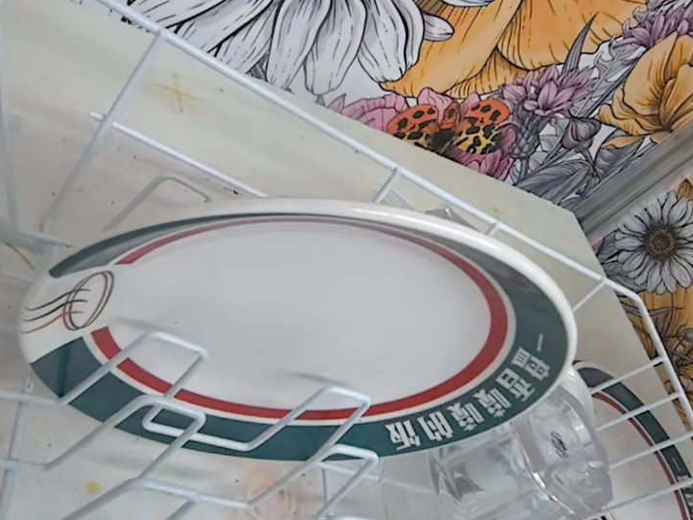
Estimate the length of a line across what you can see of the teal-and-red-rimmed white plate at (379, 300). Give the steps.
Actual size ≈ 18.1 cm
Edges: (20, 329), (575, 329)
Apparent size = 575 − 20 = 555 px
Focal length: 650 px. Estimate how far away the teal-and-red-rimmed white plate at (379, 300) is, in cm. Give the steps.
Depth = focal length × actual size / apparent size = 650 × 18.1 / 555 = 21.2 cm
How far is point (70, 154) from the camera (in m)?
0.366
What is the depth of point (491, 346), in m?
0.249
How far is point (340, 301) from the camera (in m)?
0.226
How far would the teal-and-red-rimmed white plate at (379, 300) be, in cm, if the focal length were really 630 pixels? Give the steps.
Depth = focal length × actual size / apparent size = 630 × 18.1 / 555 = 20.5 cm
